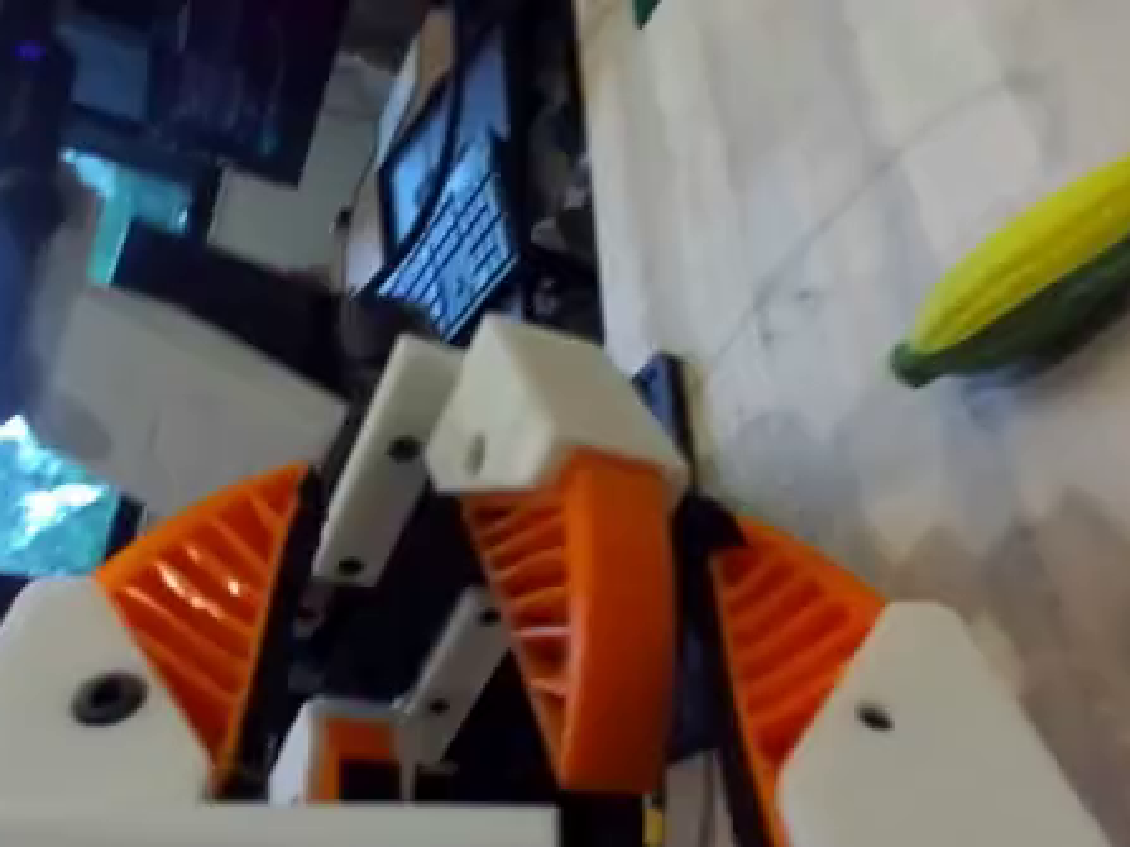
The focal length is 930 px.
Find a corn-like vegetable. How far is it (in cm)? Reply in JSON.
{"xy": [1052, 254], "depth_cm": 24.9}
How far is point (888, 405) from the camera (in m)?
0.331
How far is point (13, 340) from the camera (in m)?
0.260
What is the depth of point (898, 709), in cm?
16.0
